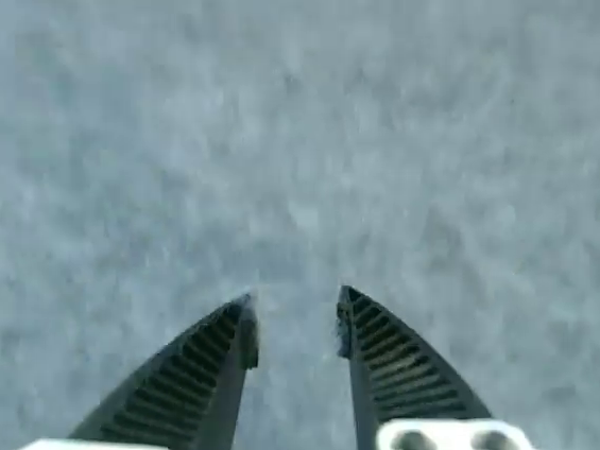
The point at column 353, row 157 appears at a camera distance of 169mm.
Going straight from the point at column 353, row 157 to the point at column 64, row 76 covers 116mm.
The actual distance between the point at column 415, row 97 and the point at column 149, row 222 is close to 105mm.
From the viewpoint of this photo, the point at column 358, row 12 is 191mm away.
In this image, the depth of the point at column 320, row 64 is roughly 183mm.
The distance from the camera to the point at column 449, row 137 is 171mm.
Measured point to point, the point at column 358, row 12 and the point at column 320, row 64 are 28mm apart.
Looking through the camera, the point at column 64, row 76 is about 186mm away.
